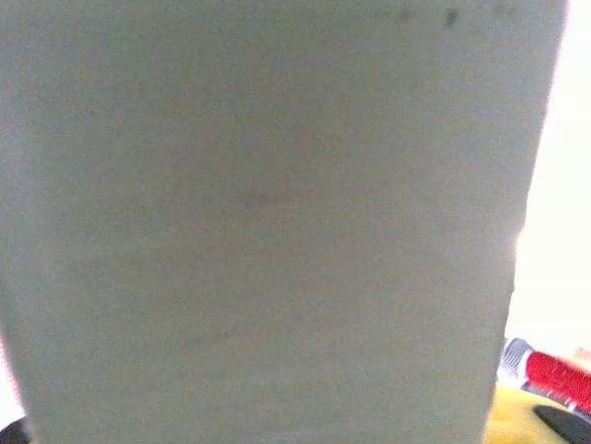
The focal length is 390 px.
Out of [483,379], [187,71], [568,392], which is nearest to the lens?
[187,71]

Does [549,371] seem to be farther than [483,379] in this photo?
Yes

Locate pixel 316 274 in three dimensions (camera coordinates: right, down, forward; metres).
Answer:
(0.003, 0.007, 0.052)

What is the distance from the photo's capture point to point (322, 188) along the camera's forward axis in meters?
0.05

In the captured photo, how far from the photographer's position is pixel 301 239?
0.166ft

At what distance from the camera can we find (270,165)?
4.7cm

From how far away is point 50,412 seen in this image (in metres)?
0.05

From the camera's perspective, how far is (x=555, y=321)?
333 mm

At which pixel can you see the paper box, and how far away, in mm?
(261, 209), 49 mm

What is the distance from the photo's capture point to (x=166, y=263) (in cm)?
4.9

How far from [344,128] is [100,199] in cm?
3.0

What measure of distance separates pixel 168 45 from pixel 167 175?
0.01m

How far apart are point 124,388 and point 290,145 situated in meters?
0.04

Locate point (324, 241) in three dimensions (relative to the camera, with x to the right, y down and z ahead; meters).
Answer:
(0.004, 0.003, 0.051)

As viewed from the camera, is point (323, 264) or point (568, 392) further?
point (568, 392)

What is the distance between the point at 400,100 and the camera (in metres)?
0.05

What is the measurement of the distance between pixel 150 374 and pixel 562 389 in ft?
1.52

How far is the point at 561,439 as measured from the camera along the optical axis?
2.20 inches
